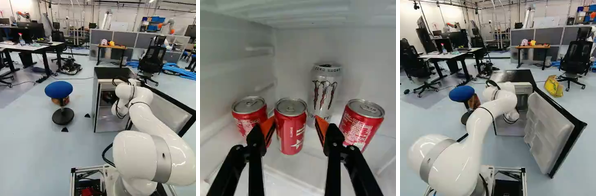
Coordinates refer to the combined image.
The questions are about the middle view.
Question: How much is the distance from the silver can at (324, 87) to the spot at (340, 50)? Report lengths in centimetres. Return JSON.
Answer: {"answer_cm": 9.7}

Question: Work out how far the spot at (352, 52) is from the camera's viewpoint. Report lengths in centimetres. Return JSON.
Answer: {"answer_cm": 21.6}

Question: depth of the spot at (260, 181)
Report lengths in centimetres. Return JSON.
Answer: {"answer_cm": 8.1}

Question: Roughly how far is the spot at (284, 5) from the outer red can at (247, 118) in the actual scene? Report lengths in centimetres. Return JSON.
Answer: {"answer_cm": 14.8}

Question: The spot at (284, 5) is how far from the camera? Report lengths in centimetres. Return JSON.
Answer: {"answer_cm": 10.0}

